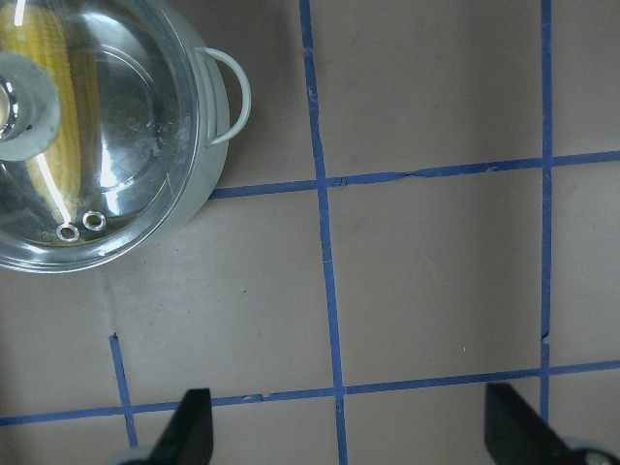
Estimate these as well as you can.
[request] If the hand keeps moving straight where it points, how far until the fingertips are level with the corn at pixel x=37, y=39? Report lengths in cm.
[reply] Approximately 21.7 centimetres.
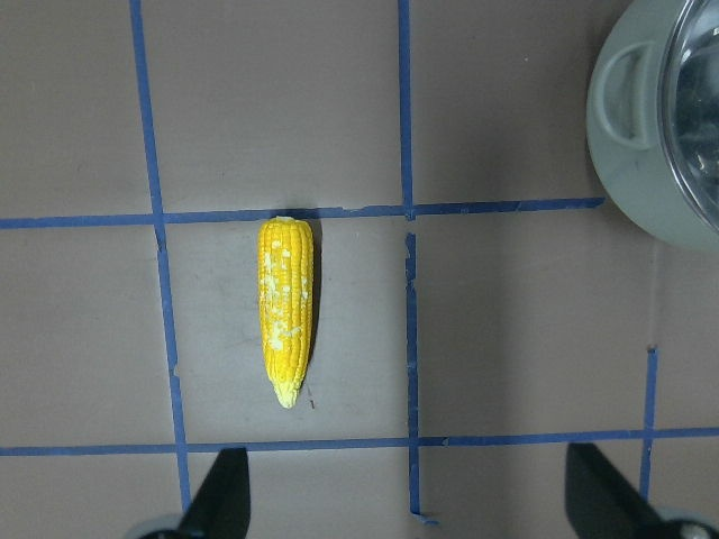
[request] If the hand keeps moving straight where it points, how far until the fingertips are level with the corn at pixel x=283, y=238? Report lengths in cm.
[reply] Approximately 29.8 centimetres.
